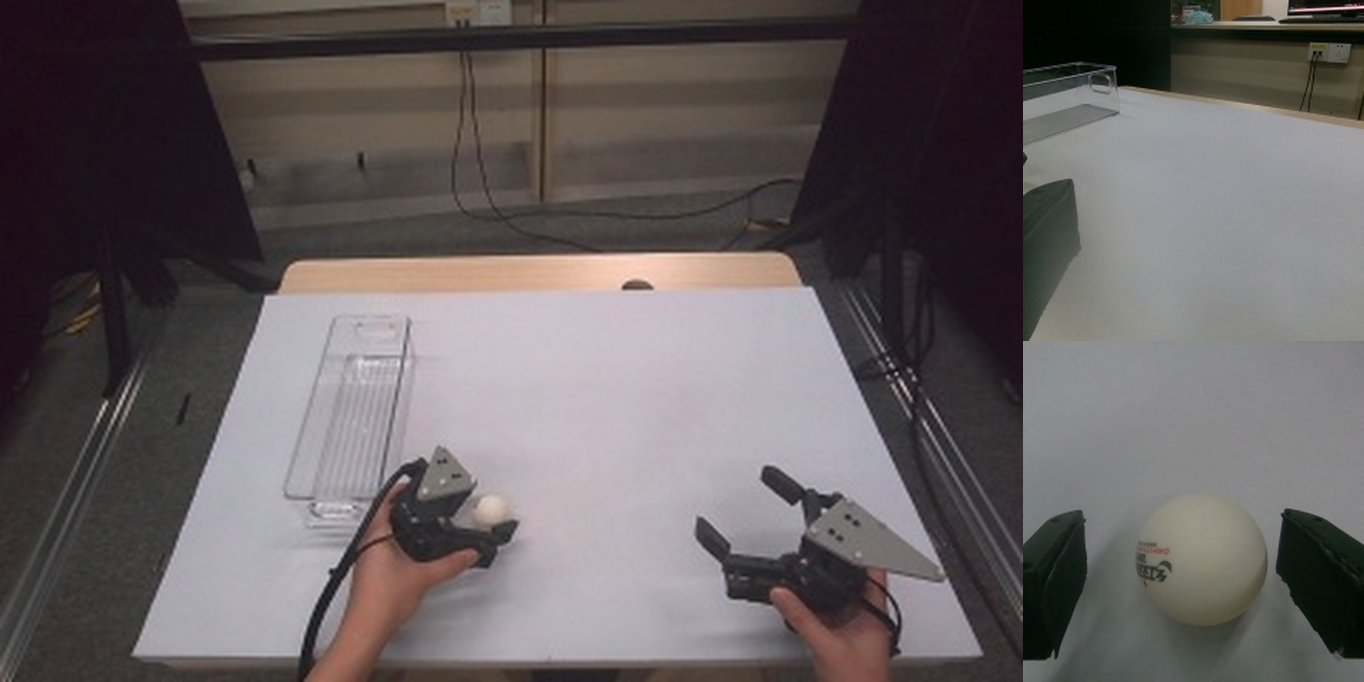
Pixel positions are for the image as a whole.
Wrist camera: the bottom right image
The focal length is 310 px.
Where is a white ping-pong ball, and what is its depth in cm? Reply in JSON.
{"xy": [1202, 560], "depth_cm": 8.0}
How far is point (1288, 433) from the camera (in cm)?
16.0
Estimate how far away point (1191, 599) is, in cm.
8.1
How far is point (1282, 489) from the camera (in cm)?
14.1
